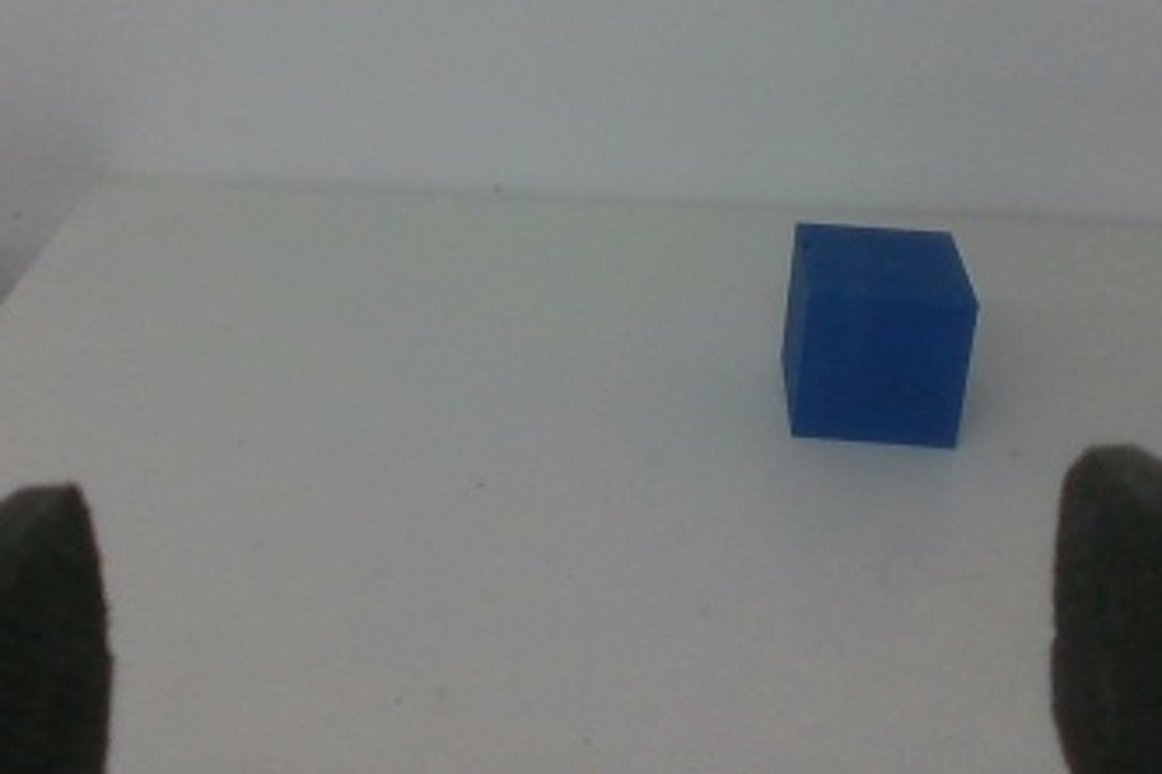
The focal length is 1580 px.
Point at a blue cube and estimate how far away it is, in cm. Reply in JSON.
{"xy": [883, 309], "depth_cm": 47.8}
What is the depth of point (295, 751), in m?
0.374
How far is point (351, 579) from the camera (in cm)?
43.2
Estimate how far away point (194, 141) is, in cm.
66.8
